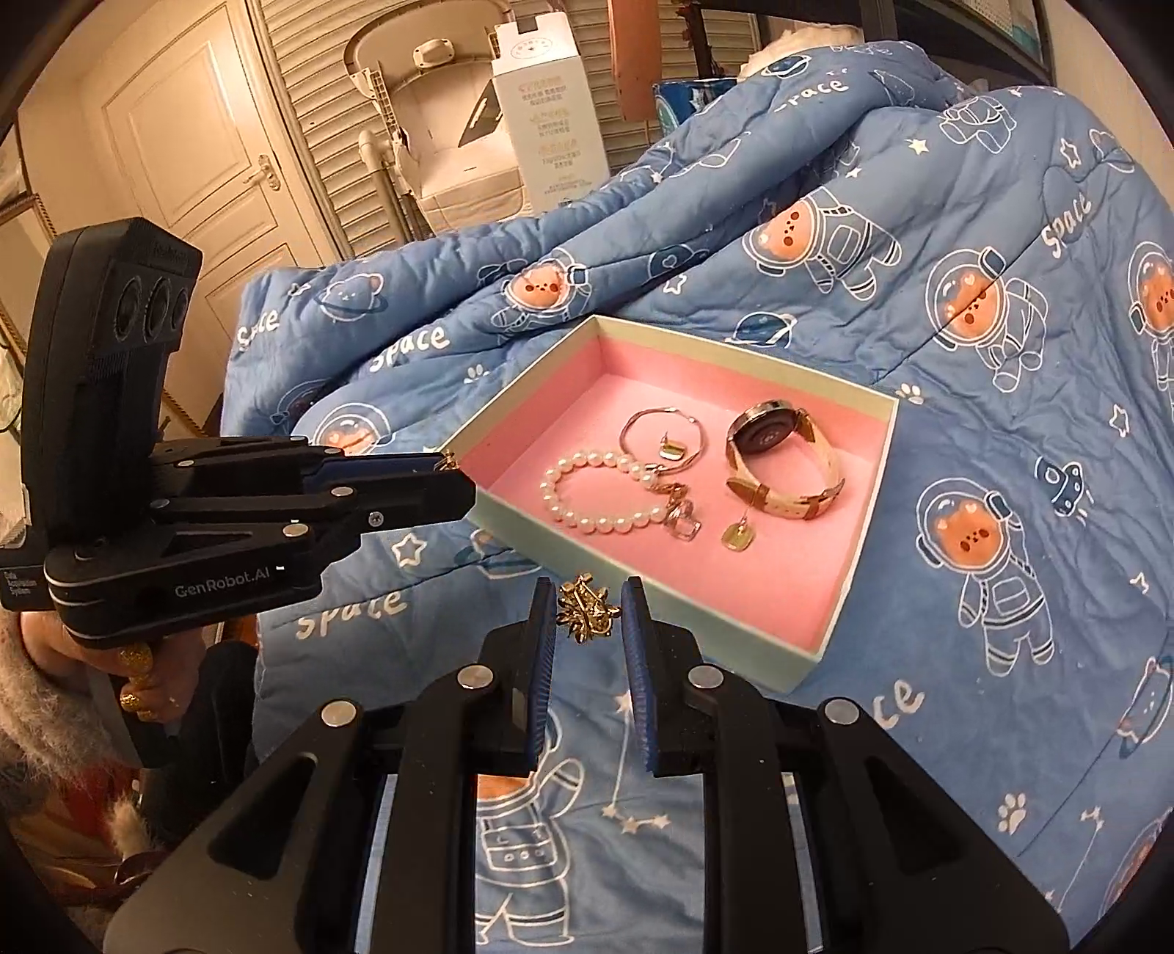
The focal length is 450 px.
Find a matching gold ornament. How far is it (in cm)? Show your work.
Position in the image: (585, 607)
Edge pixels: (561, 586), (611, 633)
Size in pixels = √((611 - 561)² + (633 - 586)²) = 69 px
Actual size ≈ 2.0 cm
Distance = focal length × actual size / size in pixels = 450 × 2.0 / 69 = 13.0 cm
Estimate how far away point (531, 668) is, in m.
0.08
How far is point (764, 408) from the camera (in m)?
0.21
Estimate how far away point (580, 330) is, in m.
0.28
